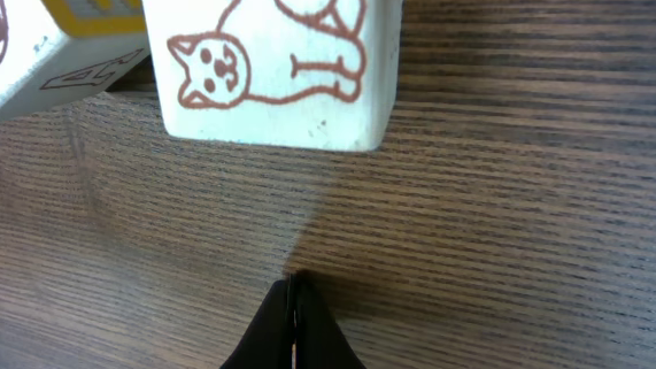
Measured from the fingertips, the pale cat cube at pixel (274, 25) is 7cm away.
